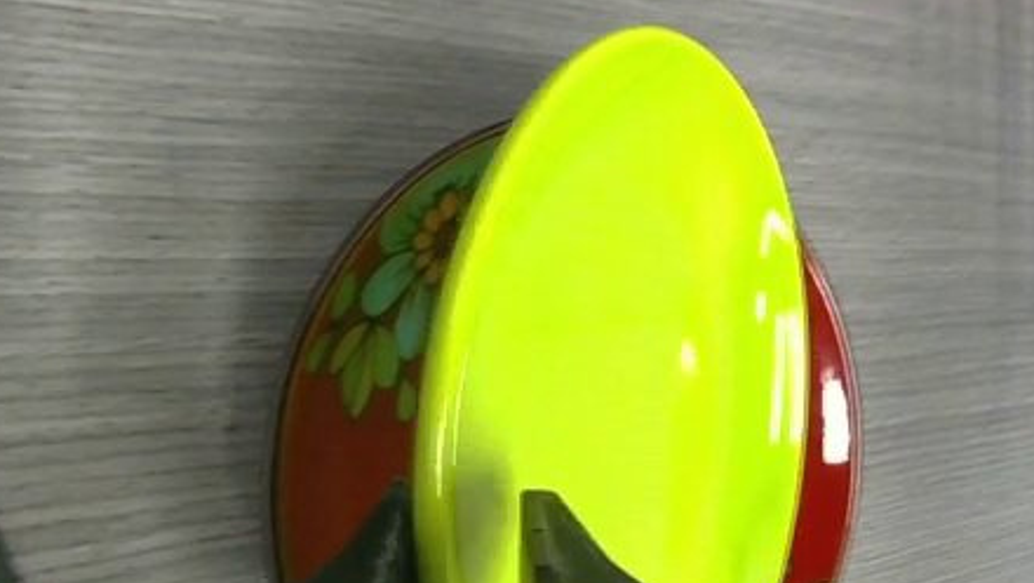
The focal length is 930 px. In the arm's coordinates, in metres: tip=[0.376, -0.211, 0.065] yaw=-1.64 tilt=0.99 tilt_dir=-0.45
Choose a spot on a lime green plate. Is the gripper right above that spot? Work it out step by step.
Lime green plate: at (616, 353)
Where the gripper would land: (475, 508)
Gap right in the image ≈ 0.037 m
Gap up in the image ≈ 0.027 m
Image right, in the arm's axes = (cos(yaw), sin(yaw)) = (cos(-1.64), sin(-1.64)) = (-0.069, -0.998)
Image up, in the arm's axes = (-sin(yaw), cos(yaw)) = (0.998, -0.069)
Move = gap right × image right + gap up × image up = 0.037 × (-0.069, -0.998) + 0.027 × (0.998, -0.069) = (0.024, -0.039) m
New position = tip + move = (0.376, -0.211) + (0.024, -0.039) = (0.400, -0.250) m
Length of the move = √(0.024² + (-0.039)²) = 0.046 m
Lined up (within 0.02 m)? 0.046 ≥ 0.02, so no
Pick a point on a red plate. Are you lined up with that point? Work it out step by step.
Red plate: at (344, 438)
Where the gripper would land: (475, 508)
Gap right in the image ≈ -0.014 m
Gap up in the image ≈ 0.011 m
Image right, in the arm's axes = (cos(yaw), sin(yaw)) = (cos(-1.64), sin(-1.64)) = (-0.069, -0.998)
Image up, in the arm's axes = (-sin(yaw), cos(yaw)) = (0.998, -0.069)
Move = gap right × image right + gap up × image up = -0.014 × (-0.069, -0.998) + 0.011 × (0.998, -0.069) = (0.012, 0.013) m
New position = tip + move = (0.376, -0.211) + (0.012, 0.013) = (0.388, -0.198) m
Length of the move = √(0.012² + 0.013²) = 0.018 m
Lined up (within 0.02 m)? 0.018 < 0.02, so yes
